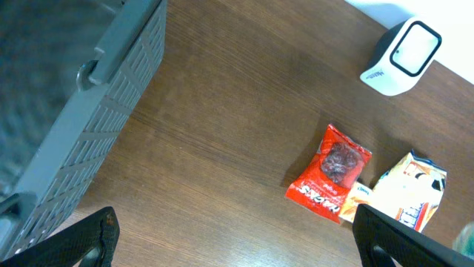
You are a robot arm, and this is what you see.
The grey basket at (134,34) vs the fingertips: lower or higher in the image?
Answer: The grey basket at (134,34) is higher in the image.
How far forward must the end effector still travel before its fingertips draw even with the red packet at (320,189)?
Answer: Close to 28.5 cm.
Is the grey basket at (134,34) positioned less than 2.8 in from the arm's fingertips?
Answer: No.
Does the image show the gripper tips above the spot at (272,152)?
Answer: No.
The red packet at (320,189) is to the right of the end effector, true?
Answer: Yes.
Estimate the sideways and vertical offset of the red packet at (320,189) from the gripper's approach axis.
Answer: It's 15.3 cm to the right and 21.6 cm down.
